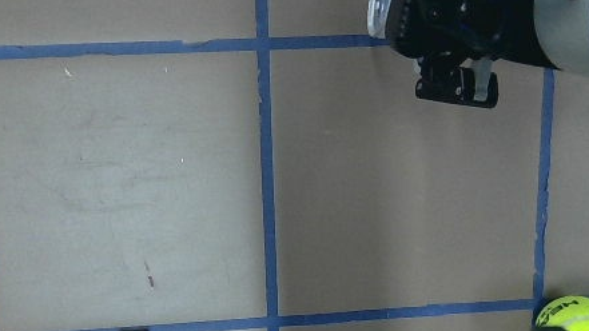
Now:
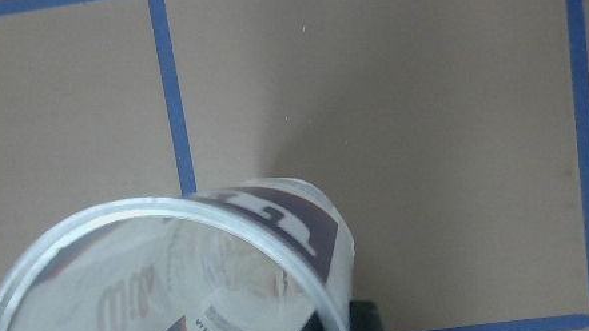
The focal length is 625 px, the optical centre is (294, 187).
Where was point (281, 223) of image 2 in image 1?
out of view
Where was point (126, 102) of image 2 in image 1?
out of view
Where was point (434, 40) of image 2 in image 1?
out of view
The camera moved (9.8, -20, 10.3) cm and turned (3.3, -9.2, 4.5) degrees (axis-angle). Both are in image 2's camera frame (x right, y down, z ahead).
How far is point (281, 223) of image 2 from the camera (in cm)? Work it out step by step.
Match in image 1: out of view, so can't triangulate
Estimated depth: about 17.7 cm
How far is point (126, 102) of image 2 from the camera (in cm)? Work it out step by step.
Match in image 1: out of view, so can't triangulate
Estimated depth: about 38.3 cm
